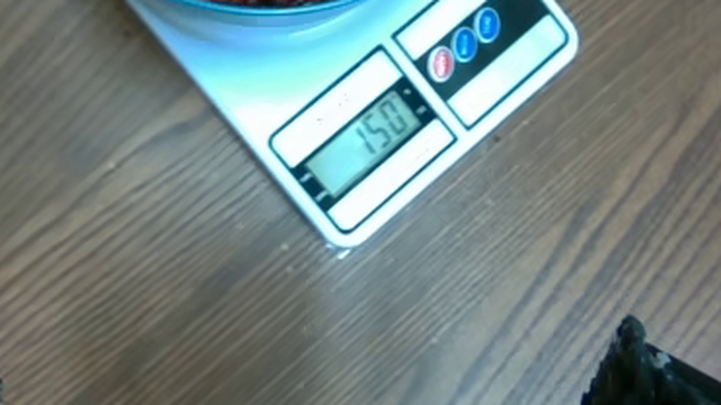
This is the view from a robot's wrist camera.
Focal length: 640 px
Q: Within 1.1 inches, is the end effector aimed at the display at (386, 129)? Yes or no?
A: No
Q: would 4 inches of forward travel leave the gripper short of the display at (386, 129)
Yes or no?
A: Yes
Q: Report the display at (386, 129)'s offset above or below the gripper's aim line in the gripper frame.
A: Down: 1.8 inches
